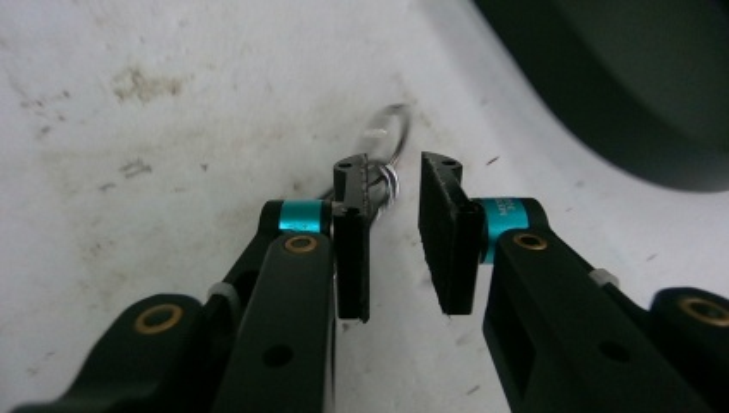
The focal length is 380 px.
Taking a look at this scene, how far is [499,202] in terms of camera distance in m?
0.085

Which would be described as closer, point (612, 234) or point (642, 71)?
point (612, 234)

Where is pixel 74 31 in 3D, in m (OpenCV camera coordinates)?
(-0.100, -0.060, 0.129)

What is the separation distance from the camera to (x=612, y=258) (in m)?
0.136

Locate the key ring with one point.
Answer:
(391, 136)

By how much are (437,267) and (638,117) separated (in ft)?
0.317

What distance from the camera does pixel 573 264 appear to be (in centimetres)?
6.9

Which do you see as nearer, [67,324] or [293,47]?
[67,324]

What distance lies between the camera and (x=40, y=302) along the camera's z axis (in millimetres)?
103

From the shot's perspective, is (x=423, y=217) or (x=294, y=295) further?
(x=423, y=217)

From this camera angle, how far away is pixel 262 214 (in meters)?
0.088

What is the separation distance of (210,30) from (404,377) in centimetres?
13.8

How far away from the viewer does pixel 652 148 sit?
135 mm

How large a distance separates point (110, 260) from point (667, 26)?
0.253 meters

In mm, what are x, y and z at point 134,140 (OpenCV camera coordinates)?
(-74, -21, 121)

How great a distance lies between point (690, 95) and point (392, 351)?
0.177 m

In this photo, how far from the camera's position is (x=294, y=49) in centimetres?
14.1

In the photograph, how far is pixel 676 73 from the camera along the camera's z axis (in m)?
0.171
